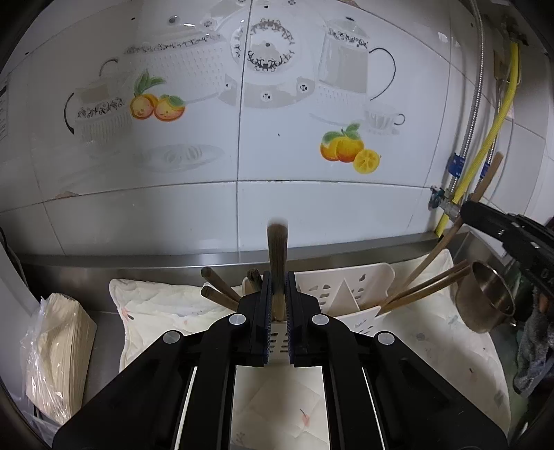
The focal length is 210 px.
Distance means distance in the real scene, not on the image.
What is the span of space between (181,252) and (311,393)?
10.96 inches

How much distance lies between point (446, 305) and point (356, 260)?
29.1cm

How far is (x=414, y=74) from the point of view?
205 millimetres

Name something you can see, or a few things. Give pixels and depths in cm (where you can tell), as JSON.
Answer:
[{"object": "patterned cloth", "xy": [155, 307], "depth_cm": 26.4}, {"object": "white plastic utensil holder", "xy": [346, 290], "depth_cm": 26.0}, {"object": "steel pot", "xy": [485, 301]}, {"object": "wooden chopstick", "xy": [276, 262]}]

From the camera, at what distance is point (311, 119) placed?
0.740ft

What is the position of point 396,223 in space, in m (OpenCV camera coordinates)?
(0.222, 0.000, 0.363)

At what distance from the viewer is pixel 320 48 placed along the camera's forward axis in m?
0.18

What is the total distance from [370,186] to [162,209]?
294 mm

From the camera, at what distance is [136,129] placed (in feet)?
0.59

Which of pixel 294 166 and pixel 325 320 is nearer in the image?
pixel 325 320

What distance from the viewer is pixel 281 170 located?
255 millimetres

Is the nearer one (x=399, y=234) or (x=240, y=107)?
(x=240, y=107)

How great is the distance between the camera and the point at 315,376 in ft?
0.83

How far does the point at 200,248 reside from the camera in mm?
291

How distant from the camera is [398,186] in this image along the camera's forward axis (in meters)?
0.31

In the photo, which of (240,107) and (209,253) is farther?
(209,253)

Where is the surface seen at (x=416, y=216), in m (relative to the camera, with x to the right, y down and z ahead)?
(0.276, -0.015, 0.367)

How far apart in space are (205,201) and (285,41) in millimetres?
213
